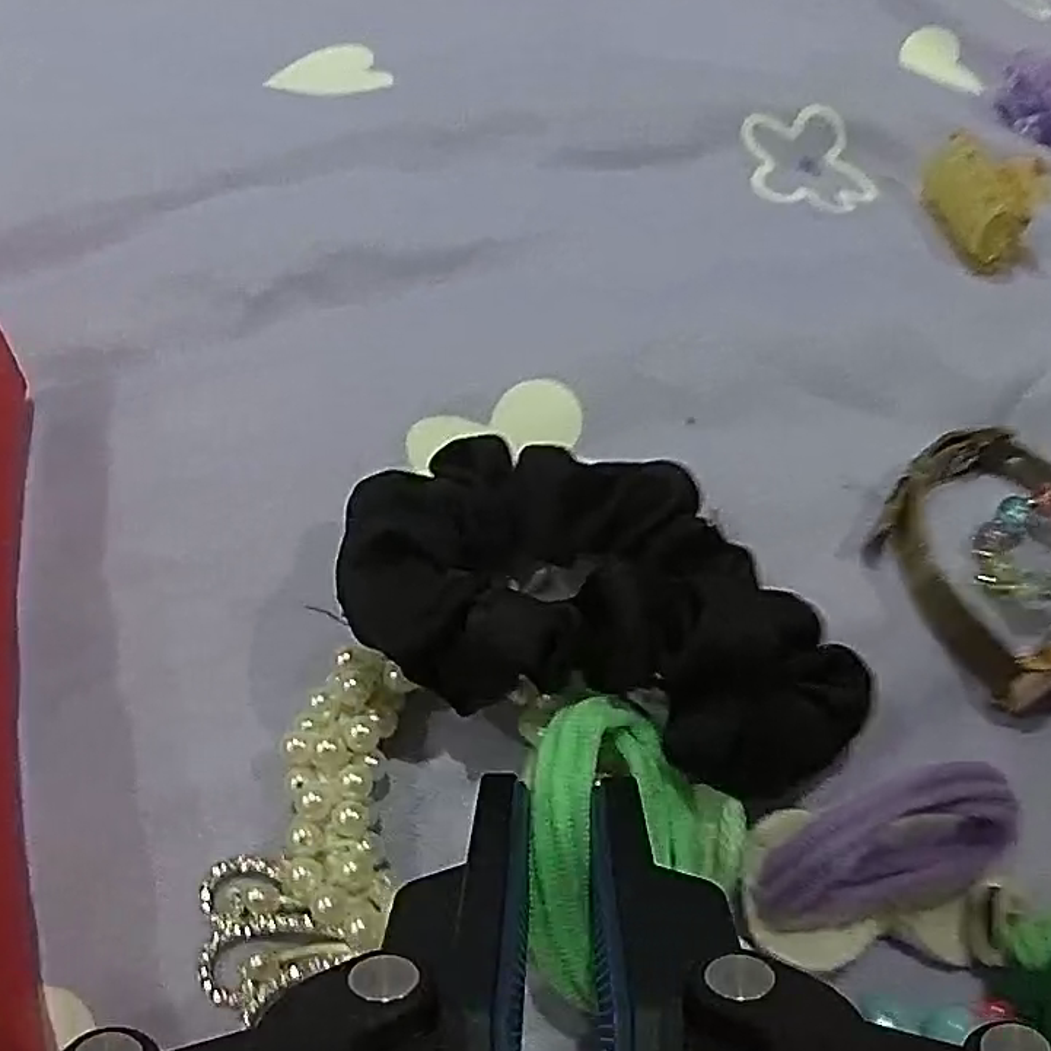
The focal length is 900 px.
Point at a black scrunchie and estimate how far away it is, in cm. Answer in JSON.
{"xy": [436, 556], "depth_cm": 14.0}
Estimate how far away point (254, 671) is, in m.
0.153
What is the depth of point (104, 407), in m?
0.181
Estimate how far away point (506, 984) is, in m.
0.082
